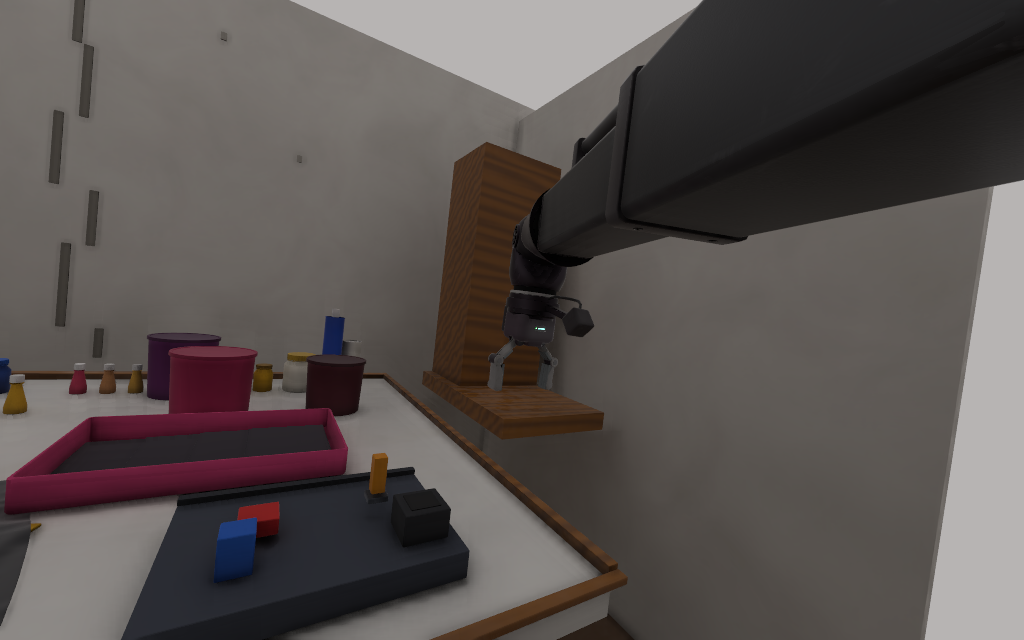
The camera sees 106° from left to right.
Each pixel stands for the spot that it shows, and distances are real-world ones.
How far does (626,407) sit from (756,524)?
0.518 meters

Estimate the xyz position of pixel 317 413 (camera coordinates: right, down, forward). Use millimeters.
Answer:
(-516, 248, 1027)

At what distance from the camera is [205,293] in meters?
1.597

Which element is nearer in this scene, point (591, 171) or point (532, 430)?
point (591, 171)

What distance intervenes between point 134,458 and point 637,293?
1430 millimetres

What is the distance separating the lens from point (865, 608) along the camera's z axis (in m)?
0.853

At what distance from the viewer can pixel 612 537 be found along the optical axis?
4.797 ft

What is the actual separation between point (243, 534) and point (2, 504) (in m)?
0.483

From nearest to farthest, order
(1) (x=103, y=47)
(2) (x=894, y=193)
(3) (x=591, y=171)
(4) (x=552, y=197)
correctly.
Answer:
(2) (x=894, y=193)
(3) (x=591, y=171)
(4) (x=552, y=197)
(1) (x=103, y=47)

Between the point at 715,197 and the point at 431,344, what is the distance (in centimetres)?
205.4

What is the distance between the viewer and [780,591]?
991mm

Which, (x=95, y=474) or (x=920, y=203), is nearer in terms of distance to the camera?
(x=95, y=474)

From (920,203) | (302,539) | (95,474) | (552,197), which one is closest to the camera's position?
(552,197)

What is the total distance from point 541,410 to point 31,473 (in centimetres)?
106.5

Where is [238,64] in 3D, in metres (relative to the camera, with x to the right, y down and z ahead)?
(-1.121, -1.048, 1.588)

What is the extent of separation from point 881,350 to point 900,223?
0.283 m

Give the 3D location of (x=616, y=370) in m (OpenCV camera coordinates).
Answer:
(0.407, 0.197, 1.509)

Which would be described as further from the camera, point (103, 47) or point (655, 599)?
point (103, 47)

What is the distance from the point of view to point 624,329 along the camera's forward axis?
4.893 feet

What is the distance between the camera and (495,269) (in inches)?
59.17

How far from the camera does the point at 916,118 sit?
86mm

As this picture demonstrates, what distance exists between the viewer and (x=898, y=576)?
0.814 metres

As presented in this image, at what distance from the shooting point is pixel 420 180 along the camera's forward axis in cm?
201.9
